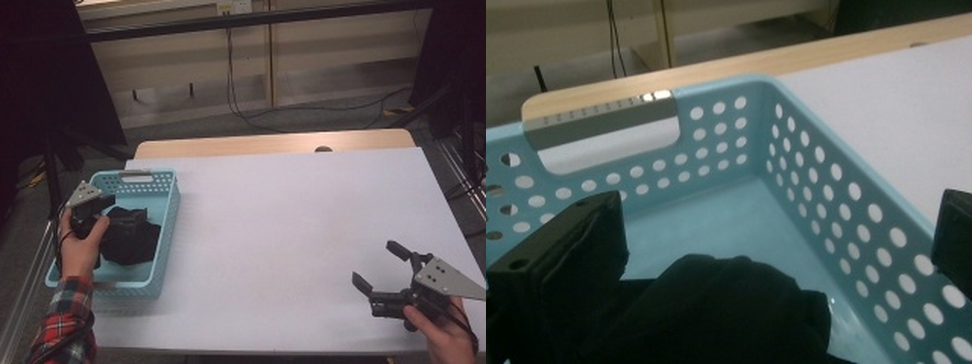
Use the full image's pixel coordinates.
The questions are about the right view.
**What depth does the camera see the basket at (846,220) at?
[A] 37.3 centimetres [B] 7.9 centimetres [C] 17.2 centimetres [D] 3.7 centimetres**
C

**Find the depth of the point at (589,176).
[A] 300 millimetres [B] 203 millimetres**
B

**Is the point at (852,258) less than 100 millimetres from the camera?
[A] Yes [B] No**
B

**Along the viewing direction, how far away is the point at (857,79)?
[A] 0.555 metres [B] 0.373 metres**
B

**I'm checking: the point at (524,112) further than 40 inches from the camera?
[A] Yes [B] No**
B

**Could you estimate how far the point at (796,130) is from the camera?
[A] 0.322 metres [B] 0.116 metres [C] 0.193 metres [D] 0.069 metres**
C

